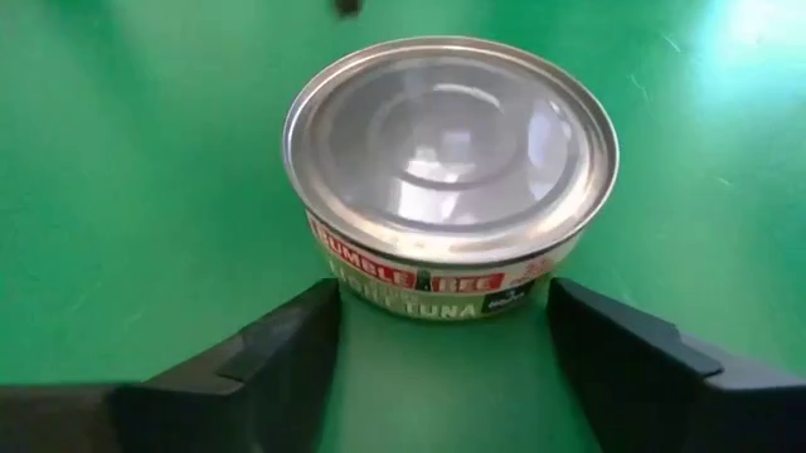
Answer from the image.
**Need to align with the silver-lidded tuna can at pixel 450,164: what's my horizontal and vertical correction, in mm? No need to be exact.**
left 2 millimeters / up 36 millimeters

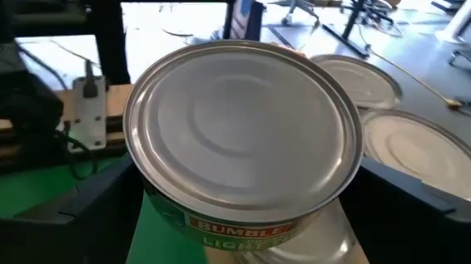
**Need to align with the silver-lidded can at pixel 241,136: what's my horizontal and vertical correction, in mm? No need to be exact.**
left 3 millimeters / up 18 millimeters

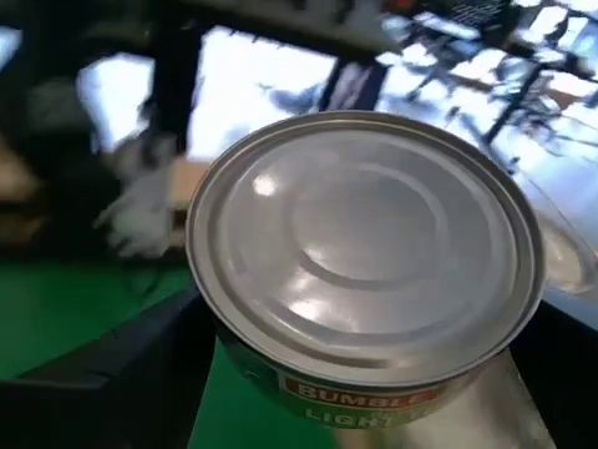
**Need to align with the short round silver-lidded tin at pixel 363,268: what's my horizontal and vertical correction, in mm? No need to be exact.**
left 3 millimeters / up 16 millimeters

